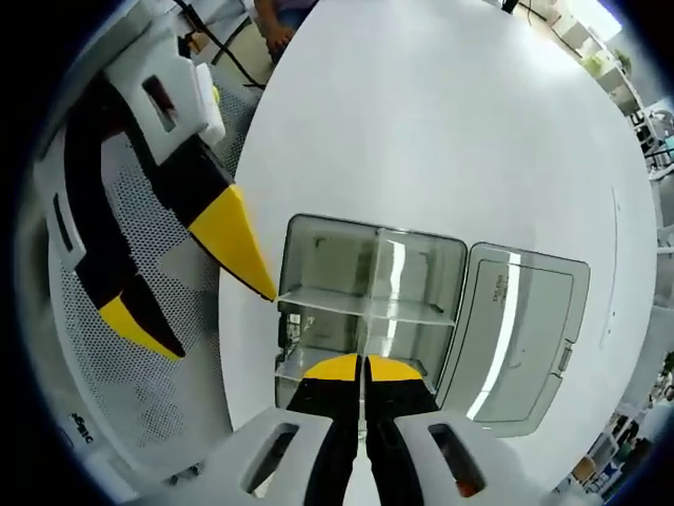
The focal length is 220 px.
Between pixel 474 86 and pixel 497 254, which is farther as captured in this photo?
pixel 474 86

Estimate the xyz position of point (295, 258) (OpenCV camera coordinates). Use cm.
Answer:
(-4.1, 0.2, 15.1)

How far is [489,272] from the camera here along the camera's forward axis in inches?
5.48

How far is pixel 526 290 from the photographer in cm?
12.9

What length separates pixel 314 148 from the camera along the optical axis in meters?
0.18

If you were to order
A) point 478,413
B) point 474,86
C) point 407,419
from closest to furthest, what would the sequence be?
1. point 407,419
2. point 478,413
3. point 474,86

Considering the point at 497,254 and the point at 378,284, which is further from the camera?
the point at 378,284

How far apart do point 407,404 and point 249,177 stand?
0.673ft

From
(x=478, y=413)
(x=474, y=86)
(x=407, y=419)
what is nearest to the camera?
(x=407, y=419)

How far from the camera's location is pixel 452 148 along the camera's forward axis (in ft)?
0.58

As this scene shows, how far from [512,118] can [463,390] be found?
0.29 meters

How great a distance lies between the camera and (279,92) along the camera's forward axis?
0.583ft

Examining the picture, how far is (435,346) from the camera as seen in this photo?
0.15m

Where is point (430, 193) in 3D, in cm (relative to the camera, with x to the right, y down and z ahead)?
(6.5, -5.4, 17.8)

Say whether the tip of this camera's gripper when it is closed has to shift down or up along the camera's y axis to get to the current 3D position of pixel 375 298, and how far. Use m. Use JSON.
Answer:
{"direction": "up", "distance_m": 0.022}

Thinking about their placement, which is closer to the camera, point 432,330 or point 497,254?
point 497,254

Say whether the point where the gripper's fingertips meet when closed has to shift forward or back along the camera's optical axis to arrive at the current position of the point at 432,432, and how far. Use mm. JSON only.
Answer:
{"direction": "back", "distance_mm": 79}

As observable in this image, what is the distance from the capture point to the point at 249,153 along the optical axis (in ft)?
0.59

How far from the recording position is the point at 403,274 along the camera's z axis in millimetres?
178

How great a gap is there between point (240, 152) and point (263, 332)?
0.597ft

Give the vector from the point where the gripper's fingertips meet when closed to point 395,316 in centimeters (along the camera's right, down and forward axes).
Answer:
(1.4, -1.9, 0.1)

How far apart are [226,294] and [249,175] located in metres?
0.11

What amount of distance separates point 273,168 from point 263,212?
41 millimetres

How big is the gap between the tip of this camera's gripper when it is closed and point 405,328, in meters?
0.06

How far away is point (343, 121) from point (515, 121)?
0.675 ft

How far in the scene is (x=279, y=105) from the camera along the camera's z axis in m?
0.18

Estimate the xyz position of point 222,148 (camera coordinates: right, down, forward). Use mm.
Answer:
(-134, -110, 177)
